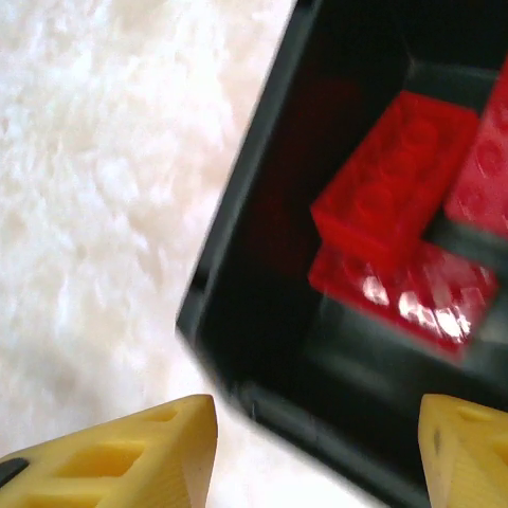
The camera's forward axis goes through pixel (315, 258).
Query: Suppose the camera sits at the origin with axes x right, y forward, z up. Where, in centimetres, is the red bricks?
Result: (2.9, 15.1, 2.6)
